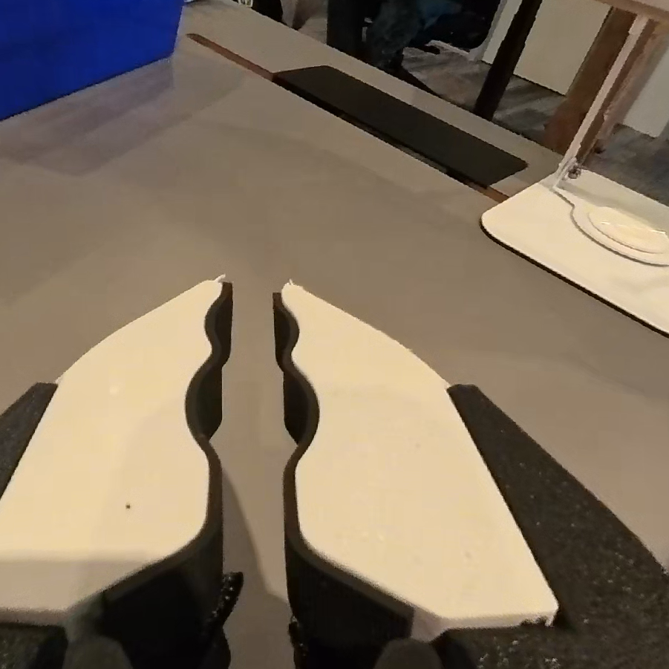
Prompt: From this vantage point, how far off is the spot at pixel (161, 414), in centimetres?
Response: 8.6 cm

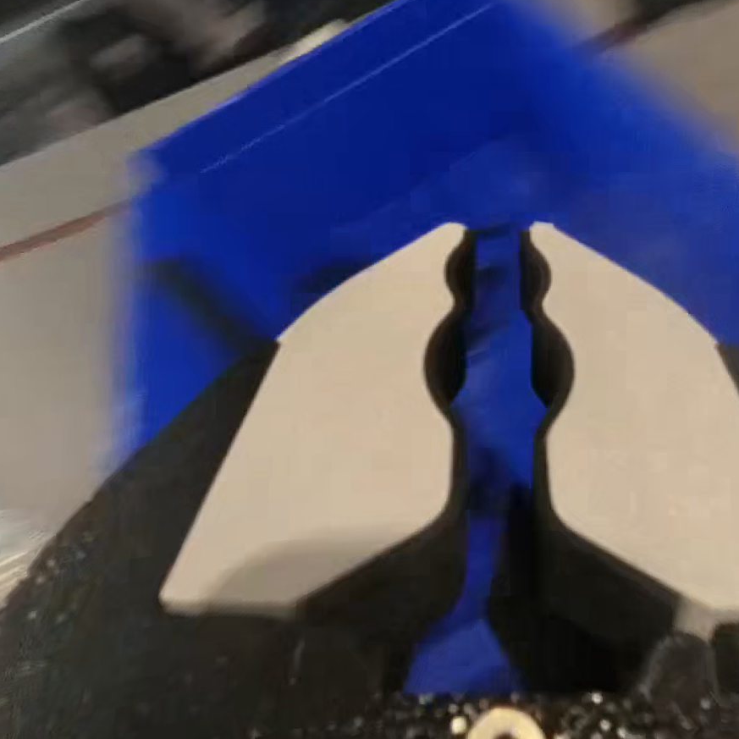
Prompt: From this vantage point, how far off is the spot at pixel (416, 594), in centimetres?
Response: 7.5 cm

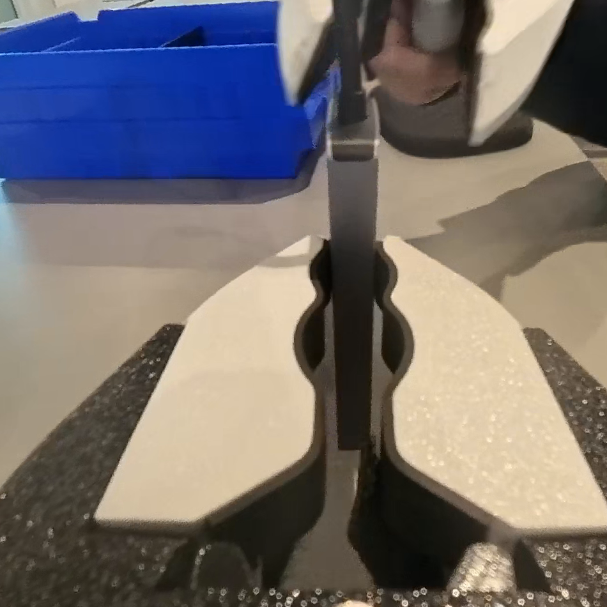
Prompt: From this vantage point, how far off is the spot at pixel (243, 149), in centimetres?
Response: 40.0 cm

